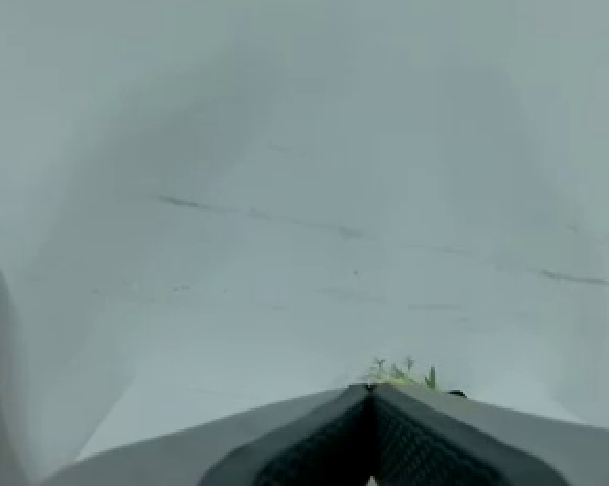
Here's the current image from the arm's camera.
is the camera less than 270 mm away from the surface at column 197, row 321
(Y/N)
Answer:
N
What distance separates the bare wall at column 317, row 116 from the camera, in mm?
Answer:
501
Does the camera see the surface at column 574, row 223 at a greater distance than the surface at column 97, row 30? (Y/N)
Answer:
Y
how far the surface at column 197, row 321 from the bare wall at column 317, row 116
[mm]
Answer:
391
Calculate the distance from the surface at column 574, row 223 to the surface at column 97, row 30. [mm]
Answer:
1047
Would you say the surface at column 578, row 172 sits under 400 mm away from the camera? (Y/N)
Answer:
N
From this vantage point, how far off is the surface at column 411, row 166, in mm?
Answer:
521
